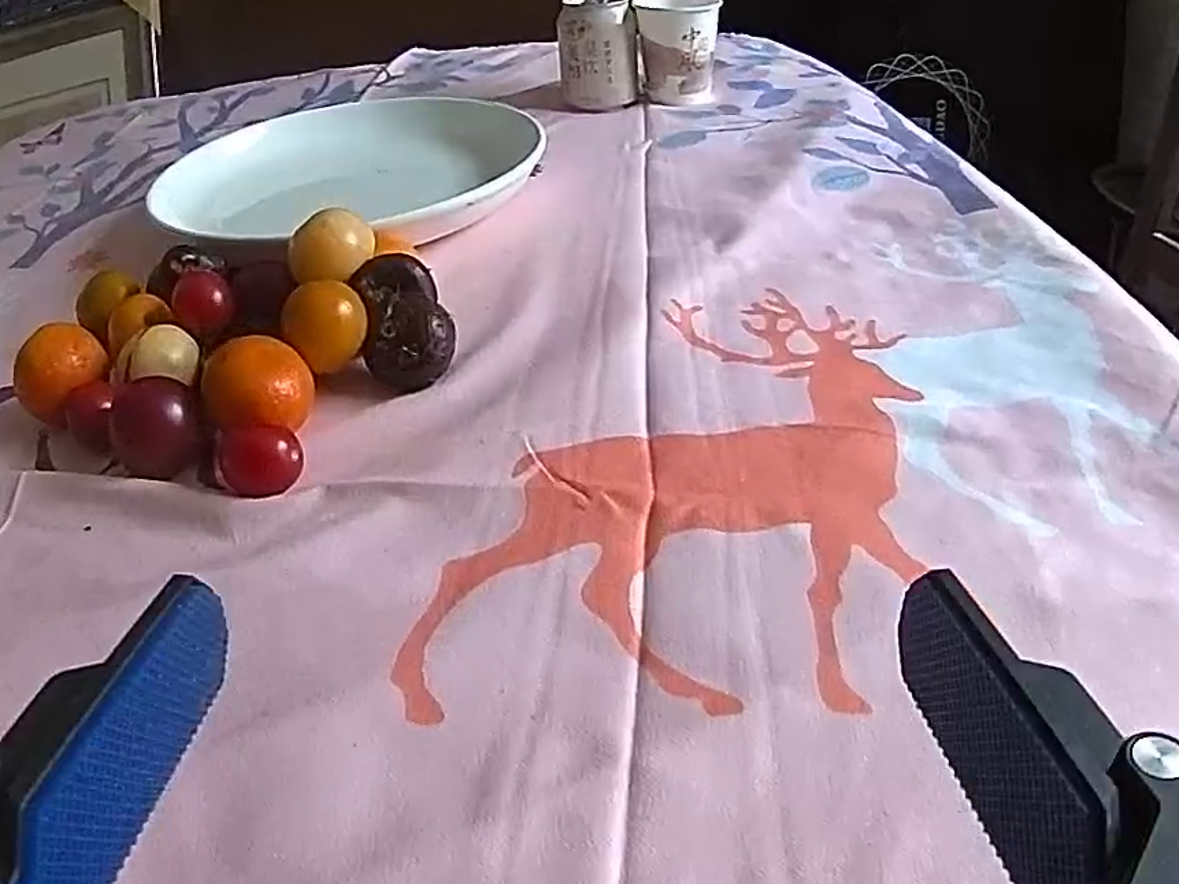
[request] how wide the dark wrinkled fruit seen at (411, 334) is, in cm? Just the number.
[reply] 3.8
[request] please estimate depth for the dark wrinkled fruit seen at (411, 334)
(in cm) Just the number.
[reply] 34.5
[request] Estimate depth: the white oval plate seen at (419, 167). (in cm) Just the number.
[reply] 56.8
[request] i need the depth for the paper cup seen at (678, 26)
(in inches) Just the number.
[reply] 24.9
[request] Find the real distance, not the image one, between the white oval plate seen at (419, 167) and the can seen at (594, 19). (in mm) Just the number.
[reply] 196
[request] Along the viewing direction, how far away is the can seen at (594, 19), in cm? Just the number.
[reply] 63.7
